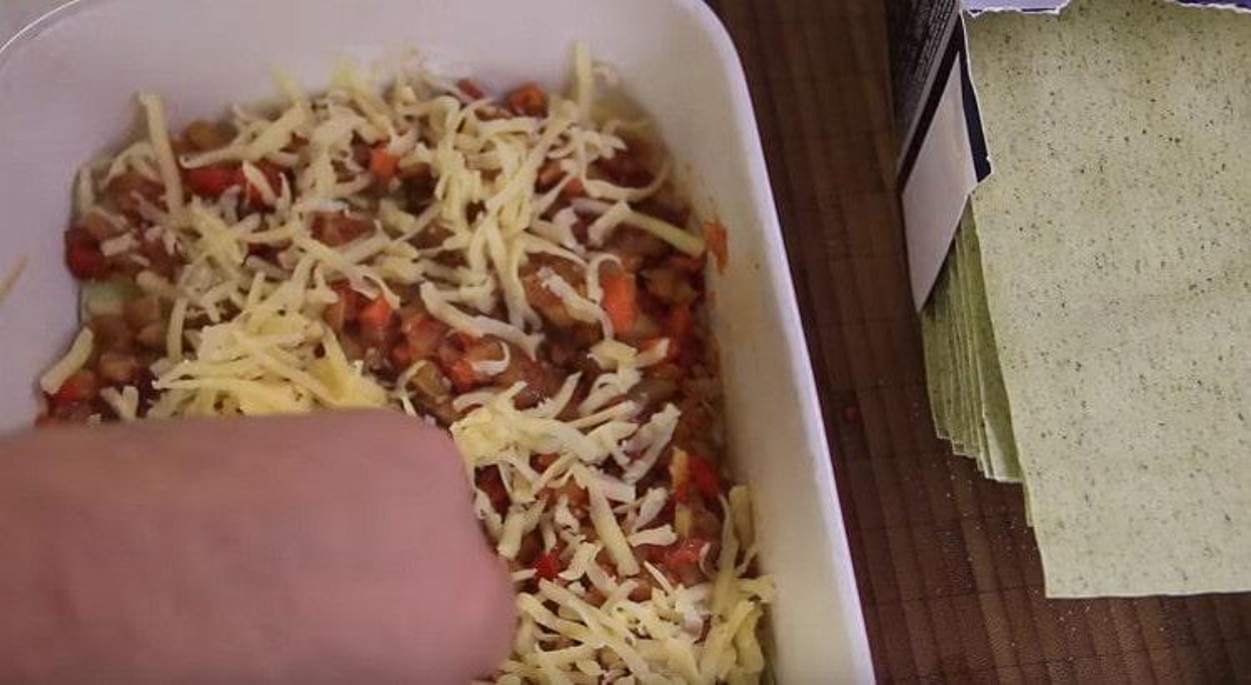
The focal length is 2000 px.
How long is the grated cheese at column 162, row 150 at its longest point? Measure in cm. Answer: 3.3
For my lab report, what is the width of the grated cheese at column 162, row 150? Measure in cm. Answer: 0.5
